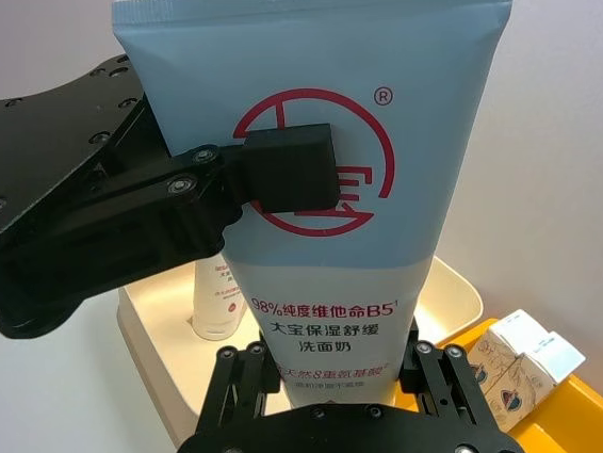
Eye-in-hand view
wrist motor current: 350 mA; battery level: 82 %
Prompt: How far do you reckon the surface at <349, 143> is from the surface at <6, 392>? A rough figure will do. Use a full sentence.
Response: The straight-line distance between the surface at <349, 143> and the surface at <6, 392> is 40 cm.

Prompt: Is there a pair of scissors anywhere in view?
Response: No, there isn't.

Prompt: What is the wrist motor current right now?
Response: The wrist motor current is 350 mA.

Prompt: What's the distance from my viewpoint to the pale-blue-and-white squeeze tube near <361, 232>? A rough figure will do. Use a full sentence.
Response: The range from the camera to the pale-blue-and-white squeeze tube near <361, 232> is 10 cm.

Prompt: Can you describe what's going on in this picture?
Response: Black robotic gripper parts are around a blue and white squeeze tube with red and dark Chinese printing. Behind it are a cream-coloured bin with another white container inside and a bright yellow-orange bin holding small brown and white boxes. The background is a plain pale surface.

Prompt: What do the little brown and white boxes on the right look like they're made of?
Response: They look like they're made of cardboard.

